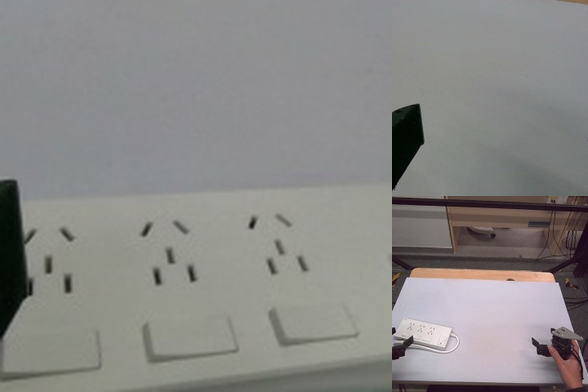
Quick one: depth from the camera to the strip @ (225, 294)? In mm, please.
189 millimetres
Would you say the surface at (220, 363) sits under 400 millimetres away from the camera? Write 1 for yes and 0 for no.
1
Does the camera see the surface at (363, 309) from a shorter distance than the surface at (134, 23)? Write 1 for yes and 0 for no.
1
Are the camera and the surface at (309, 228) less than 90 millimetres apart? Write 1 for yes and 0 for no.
0
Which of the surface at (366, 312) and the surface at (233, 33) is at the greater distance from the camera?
The surface at (233, 33)
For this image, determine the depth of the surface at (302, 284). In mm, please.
197 millimetres
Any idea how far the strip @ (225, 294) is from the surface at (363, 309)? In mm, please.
50 millimetres
